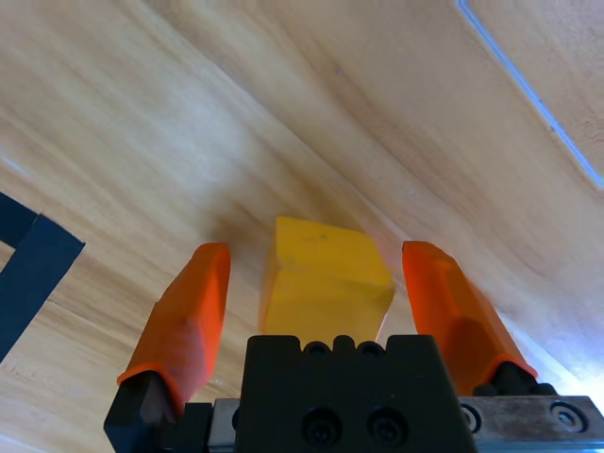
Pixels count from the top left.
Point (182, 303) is 2 inches above the table.
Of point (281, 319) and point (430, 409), point (430, 409) is higher.
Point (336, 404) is 3 inches above the table.
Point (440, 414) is 4 inches above the table.
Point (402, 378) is 3 inches above the table.
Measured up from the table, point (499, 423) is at 3 inches.
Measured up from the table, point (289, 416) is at 4 inches.
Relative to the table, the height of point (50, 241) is 0 inches.
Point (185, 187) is 0 inches above the table.
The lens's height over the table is 5 inches.
